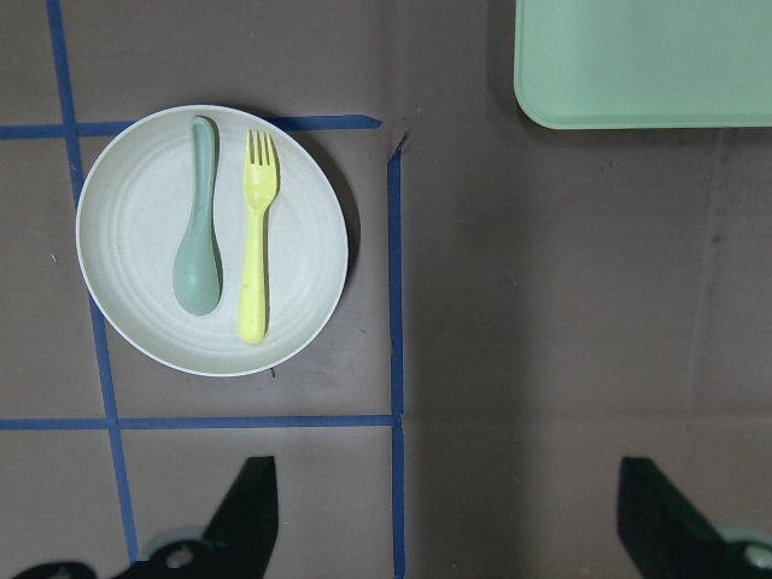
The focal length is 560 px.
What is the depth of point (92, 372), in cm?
47.0
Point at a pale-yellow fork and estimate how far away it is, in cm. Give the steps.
Location: (256, 235)
Opposite edges: (255, 343), (262, 132)
Size in pixels = √((262 − 255)² + (343 − 132)²) = 211 px
True size ≈ 16.2 cm
Depth = focal length × true size ÷ size in pixels = 560 × 16.2 ÷ 211 = 43.0 cm
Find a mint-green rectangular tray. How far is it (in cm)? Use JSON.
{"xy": [639, 62], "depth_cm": 40.3}
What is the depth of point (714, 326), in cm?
45.2
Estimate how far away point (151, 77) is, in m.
0.41
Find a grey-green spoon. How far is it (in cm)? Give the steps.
Location: (199, 241)
Opposite edges: (197, 117), (197, 315)
Size in pixels = 315 − 117 = 198 px
True size ≈ 15.2 cm
Depth = focal length × true size ÷ size in pixels = 560 × 15.2 ÷ 198 = 43.0 cm
